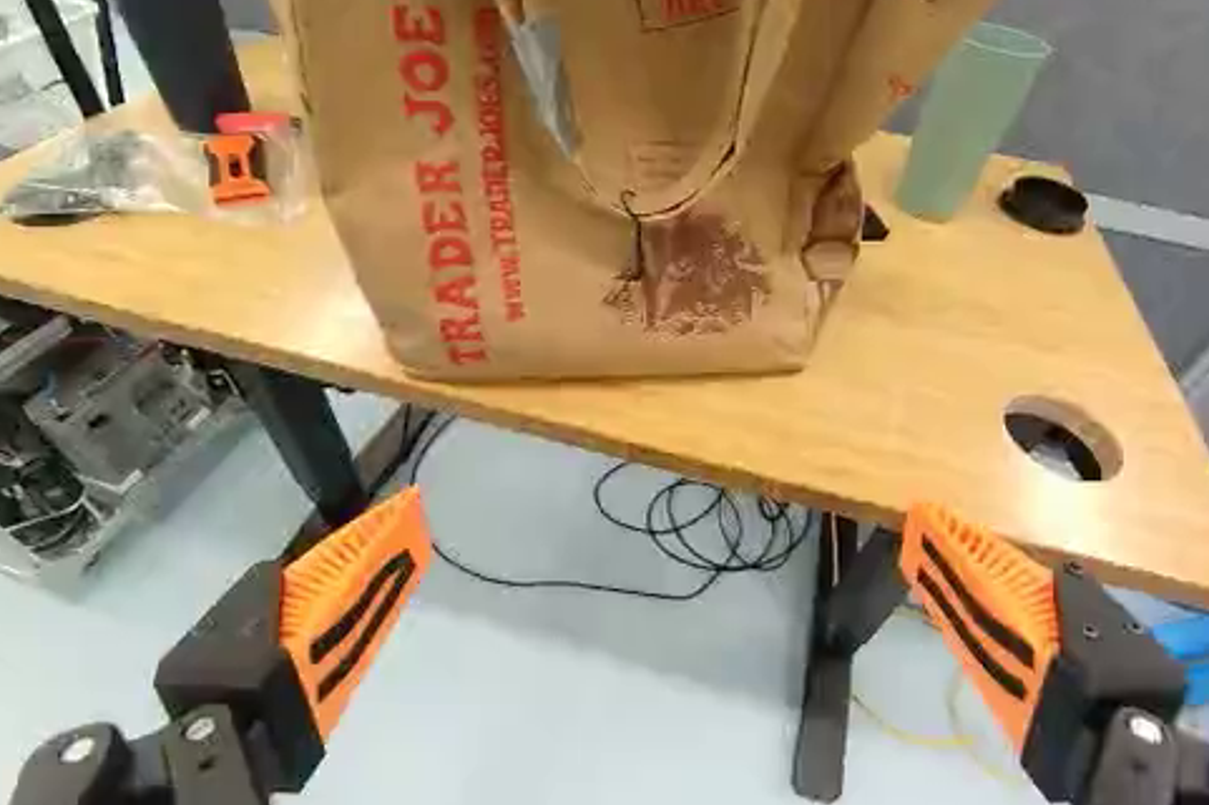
If this photo were mirrored side-to-side, on which side of centre would the green cup at (x=979, y=91) be: left or right?
Answer:
left
After mirroring the image left-to-right, is the green cup at (x=979, y=91) on the right or left side?
Answer:
left
